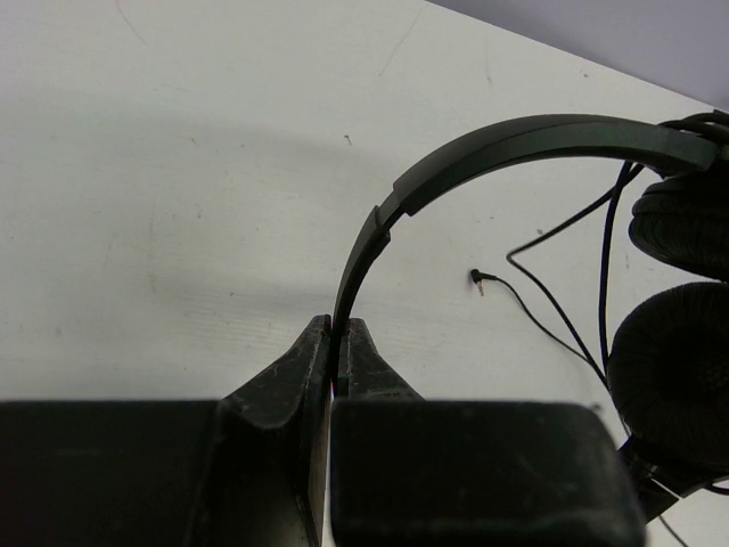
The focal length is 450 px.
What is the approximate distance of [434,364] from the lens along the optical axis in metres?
0.371

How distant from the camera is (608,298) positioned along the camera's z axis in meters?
0.445

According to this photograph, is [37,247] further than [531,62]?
No

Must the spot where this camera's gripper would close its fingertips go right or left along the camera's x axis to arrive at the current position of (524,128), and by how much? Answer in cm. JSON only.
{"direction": "right", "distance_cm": 4.5}

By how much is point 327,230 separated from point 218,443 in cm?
32.7

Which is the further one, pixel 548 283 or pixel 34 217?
pixel 548 283

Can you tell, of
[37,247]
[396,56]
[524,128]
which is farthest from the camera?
[396,56]

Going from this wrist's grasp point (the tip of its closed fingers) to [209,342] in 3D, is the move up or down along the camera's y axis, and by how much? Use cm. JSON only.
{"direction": "down", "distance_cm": 2.9}

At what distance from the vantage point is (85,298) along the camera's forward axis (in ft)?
0.978

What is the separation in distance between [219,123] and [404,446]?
362 millimetres

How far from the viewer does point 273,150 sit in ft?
1.181

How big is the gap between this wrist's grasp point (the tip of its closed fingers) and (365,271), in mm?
34

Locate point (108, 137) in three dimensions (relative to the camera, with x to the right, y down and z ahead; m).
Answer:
(-0.179, -0.102, 0.321)

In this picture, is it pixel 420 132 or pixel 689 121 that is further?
pixel 420 132

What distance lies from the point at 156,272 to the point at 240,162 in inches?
4.19

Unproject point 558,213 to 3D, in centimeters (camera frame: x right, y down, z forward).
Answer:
(20.2, -6.4, 44.4)

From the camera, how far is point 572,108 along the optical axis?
1.562 ft

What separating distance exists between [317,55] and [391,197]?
0.325 meters

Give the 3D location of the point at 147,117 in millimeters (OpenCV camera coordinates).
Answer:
(-156, -120, 332)

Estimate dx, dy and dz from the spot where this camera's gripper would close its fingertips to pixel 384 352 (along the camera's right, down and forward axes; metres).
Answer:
(0.028, 0.043, 0.210)

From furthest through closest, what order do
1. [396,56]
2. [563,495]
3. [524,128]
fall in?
[396,56] > [524,128] > [563,495]

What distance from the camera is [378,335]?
0.360m

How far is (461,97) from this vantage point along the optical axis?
431 mm

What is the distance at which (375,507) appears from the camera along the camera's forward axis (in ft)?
0.098

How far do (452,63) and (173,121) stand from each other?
0.881 feet

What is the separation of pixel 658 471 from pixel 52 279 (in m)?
0.347

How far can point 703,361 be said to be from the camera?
159 mm
